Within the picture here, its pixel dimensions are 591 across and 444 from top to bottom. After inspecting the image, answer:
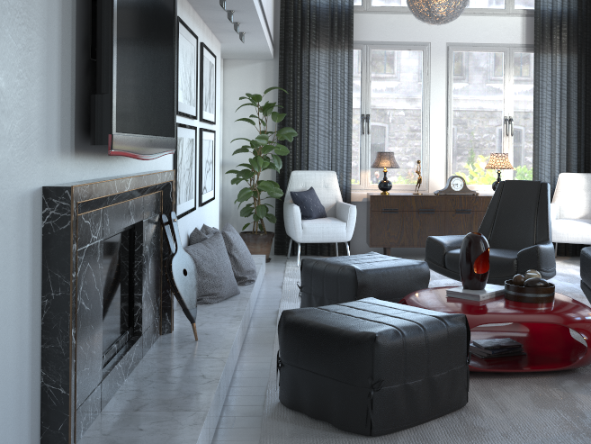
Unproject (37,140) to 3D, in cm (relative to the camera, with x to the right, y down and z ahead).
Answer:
(-67, -21, 212)

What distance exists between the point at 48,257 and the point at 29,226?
13cm

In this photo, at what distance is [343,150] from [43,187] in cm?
561

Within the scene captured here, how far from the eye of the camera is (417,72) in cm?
769

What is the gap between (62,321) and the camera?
220cm

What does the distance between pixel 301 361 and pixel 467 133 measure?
5114 millimetres

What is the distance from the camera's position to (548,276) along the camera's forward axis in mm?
4915

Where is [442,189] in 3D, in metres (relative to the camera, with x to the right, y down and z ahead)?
(1.39, -0.30, 7.47)

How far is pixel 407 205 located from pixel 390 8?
77.2 inches

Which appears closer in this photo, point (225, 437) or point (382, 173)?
point (225, 437)

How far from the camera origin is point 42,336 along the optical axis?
2.21 meters

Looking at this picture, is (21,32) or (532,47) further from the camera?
(532,47)

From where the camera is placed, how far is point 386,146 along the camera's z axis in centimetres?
776

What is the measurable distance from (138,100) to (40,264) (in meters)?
0.81

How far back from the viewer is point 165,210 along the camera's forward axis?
3779 millimetres

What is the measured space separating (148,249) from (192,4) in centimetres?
192

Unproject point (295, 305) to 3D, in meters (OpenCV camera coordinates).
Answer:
(0.00, 0.54, 5.27)

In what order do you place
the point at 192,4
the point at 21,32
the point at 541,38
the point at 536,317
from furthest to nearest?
the point at 541,38 > the point at 192,4 > the point at 536,317 > the point at 21,32

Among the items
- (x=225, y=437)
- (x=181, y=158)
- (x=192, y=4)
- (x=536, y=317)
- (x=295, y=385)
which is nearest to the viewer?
(x=225, y=437)

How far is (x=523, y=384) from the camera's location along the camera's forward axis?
3499mm

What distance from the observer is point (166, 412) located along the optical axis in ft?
8.93

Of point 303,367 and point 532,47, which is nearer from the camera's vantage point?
point 303,367

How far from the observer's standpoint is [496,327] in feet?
14.5
